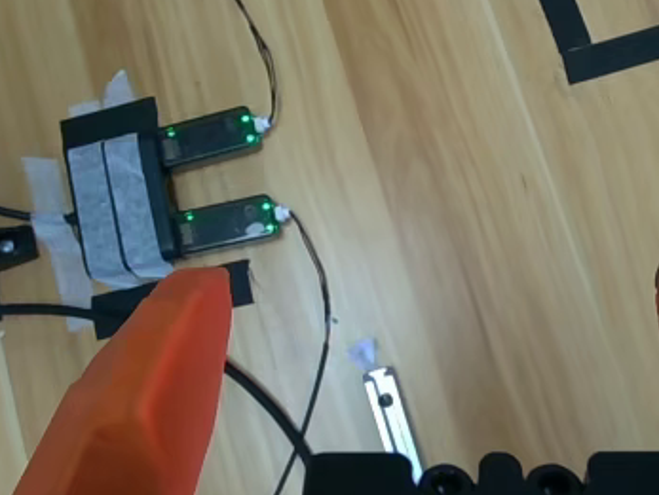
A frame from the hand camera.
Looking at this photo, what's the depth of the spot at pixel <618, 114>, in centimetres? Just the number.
40.4
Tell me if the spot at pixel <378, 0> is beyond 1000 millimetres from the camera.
No
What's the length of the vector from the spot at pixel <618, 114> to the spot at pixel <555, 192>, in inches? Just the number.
2.3
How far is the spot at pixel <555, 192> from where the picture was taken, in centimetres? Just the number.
40.2
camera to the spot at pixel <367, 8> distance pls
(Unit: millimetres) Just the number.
432
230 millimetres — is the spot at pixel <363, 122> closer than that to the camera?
No
